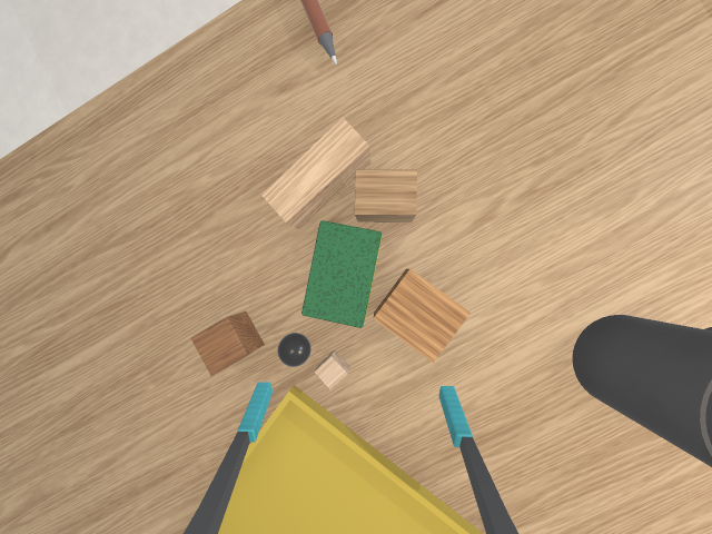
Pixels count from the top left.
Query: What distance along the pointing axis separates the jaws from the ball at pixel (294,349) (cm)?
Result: 10.6 cm
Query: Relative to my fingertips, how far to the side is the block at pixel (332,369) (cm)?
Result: Left 2.3 cm
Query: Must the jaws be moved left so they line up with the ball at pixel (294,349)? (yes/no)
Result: Yes
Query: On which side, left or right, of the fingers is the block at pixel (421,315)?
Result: Right
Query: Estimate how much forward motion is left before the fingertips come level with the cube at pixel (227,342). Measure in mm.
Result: 104 mm
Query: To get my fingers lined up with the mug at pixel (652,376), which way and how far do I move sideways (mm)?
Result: Right 197 mm
